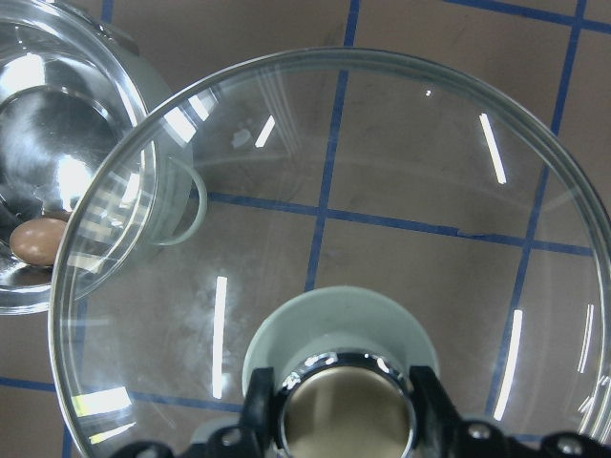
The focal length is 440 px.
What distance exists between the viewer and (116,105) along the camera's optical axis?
1.330 feet

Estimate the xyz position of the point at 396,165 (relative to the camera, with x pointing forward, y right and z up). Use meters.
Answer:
(0.442, 0.086, 0.061)

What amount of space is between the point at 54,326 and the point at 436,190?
0.380 m

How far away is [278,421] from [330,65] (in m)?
0.135

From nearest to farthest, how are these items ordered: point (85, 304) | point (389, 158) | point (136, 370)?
point (85, 304)
point (136, 370)
point (389, 158)

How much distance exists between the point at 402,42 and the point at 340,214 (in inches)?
7.40

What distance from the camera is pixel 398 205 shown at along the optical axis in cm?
47.6

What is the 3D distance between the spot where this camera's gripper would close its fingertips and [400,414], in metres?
0.036

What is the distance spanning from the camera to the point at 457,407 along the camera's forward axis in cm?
51.1

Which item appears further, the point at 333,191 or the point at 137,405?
the point at 333,191

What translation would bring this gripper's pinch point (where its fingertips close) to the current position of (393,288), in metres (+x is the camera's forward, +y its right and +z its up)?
(0.329, 0.080, -0.009)

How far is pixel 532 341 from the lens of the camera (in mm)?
498

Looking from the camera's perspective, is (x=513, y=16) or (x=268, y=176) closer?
(x=268, y=176)

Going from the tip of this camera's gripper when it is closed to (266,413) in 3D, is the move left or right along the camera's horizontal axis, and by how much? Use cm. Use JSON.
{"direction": "left", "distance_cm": 2.4}

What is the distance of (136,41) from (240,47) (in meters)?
0.102

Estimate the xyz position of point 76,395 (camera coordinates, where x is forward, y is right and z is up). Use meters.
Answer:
(0.192, -0.103, -0.074)

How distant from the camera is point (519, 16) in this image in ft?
1.495

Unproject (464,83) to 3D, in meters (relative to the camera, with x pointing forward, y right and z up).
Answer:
(0.180, 0.062, 0.058)

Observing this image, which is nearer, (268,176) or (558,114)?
(268,176)

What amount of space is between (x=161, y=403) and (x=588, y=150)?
1.597 ft

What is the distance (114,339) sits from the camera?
0.710 feet

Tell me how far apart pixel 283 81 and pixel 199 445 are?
14.3cm

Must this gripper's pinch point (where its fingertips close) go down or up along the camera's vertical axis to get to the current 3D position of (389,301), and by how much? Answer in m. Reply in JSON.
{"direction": "up", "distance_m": 0.033}

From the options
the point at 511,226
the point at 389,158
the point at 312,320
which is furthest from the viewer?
the point at 511,226

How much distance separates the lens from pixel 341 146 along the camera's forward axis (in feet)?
1.269

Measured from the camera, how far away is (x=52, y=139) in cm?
41.6

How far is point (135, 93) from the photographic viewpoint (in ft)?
1.057
